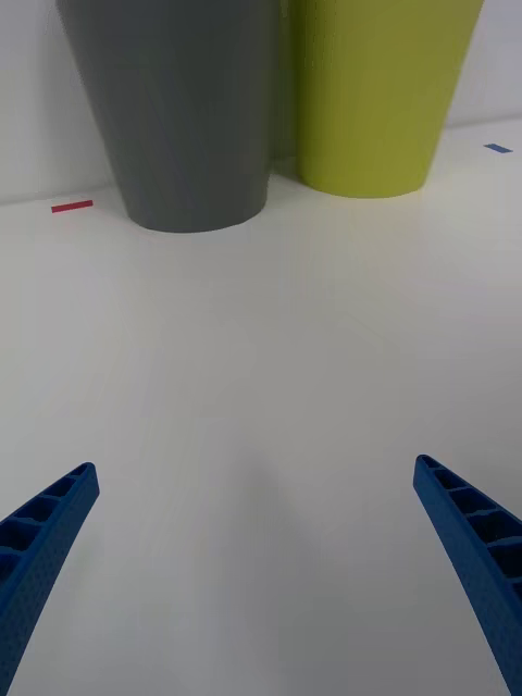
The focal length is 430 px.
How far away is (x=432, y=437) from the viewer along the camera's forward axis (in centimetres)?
22.6

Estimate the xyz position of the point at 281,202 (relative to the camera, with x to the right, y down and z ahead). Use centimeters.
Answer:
(2.4, -16.2, 46.9)

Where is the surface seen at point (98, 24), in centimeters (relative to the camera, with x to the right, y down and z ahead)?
(-11.7, -23.6, 30.7)

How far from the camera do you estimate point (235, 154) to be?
38.3cm

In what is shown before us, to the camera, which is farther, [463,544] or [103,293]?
[103,293]

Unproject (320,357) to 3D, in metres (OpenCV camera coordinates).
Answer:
(0.039, 0.005, 0.277)

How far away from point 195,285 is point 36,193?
0.959 ft

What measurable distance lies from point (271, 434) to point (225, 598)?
8.4 cm

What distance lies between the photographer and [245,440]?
23.0 centimetres

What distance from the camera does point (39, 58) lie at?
1.387ft

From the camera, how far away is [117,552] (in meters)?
0.19

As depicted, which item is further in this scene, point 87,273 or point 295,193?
point 295,193

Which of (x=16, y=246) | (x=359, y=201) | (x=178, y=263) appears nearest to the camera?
(x=178, y=263)

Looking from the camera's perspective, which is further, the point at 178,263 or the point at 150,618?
the point at 178,263

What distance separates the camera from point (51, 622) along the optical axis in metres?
0.17

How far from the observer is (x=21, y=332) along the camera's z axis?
1.023 ft

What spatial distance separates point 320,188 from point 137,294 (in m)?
0.26

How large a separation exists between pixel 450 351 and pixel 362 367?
2.37 inches

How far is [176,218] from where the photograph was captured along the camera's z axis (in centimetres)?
41.2

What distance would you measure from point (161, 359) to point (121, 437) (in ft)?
0.21

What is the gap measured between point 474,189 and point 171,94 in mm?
345

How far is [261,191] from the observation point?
44.1 centimetres

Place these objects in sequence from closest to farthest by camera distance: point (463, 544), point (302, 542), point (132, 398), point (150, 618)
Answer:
1. point (463, 544)
2. point (150, 618)
3. point (302, 542)
4. point (132, 398)
